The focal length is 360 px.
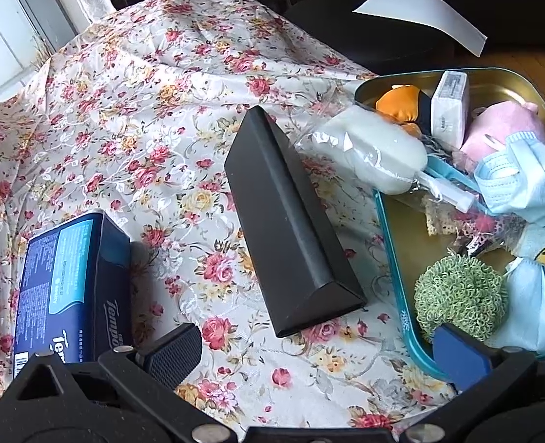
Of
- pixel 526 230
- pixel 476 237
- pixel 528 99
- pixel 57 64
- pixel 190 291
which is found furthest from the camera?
pixel 57 64

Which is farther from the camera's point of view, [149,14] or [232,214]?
[149,14]

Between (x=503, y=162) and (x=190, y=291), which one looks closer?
(x=503, y=162)

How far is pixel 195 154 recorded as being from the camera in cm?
34.9

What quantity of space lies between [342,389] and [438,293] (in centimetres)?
8.4

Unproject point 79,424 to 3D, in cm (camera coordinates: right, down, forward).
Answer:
(-4.0, 3.9, 5.7)

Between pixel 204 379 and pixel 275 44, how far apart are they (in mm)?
414

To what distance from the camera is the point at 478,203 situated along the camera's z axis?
22.5 centimetres

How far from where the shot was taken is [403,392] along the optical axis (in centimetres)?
19.9

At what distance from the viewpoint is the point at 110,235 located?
0.891ft

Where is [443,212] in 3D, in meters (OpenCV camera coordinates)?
(0.130, -0.008, 0.257)

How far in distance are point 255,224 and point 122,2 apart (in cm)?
78.6

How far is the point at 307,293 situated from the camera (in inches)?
7.62

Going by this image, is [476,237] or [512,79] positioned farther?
[512,79]

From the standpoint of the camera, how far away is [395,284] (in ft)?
0.77

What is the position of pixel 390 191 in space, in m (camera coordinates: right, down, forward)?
(0.082, -0.022, 0.246)

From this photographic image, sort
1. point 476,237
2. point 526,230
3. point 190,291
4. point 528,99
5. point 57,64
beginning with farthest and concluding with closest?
1. point 57,64
2. point 528,99
3. point 190,291
4. point 476,237
5. point 526,230

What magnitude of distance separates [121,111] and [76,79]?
0.587 feet

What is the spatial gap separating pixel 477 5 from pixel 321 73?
0.68m

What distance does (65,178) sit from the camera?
15.57 inches

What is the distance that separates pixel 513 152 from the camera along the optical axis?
189 mm

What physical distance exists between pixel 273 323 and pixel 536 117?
27.4 centimetres

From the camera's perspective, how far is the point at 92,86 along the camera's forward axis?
1.645 ft
